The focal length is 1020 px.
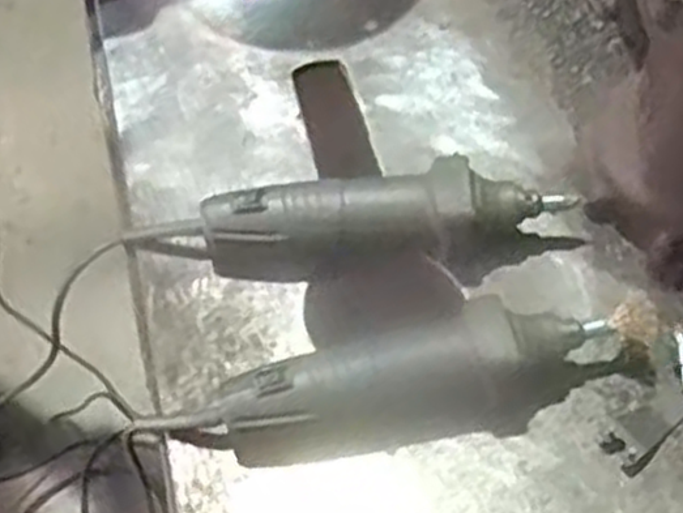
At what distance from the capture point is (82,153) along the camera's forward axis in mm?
1904

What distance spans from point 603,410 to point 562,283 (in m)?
0.106

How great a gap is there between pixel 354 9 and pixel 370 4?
0.016 m

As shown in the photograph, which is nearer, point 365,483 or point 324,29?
point 365,483

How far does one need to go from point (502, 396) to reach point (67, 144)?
1389 mm

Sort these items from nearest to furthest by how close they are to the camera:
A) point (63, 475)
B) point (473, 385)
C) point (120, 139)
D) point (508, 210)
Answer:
point (473, 385) < point (508, 210) < point (120, 139) < point (63, 475)

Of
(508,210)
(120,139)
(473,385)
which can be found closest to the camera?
(473,385)

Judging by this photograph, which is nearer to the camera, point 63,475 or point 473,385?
point 473,385

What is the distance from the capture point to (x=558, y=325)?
2.303 feet

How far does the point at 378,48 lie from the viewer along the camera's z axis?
0.906m

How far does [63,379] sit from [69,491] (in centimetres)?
16.1

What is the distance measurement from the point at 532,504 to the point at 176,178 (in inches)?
15.39

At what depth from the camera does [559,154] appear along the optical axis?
2.783 ft

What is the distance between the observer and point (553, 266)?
768mm

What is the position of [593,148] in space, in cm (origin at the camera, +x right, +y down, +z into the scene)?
(20.1, -8.7, 80.6)

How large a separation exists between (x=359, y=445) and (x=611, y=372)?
19.1 cm

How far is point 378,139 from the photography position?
0.861 m

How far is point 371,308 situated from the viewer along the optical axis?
774mm

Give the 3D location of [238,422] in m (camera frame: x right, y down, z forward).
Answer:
(-0.068, 0.110, 0.676)

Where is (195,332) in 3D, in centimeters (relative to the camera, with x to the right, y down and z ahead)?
(-10.8, 5.6, 75.5)

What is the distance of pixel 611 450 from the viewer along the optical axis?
691 mm

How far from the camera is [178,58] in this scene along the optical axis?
0.909m

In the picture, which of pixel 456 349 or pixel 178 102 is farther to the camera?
pixel 178 102
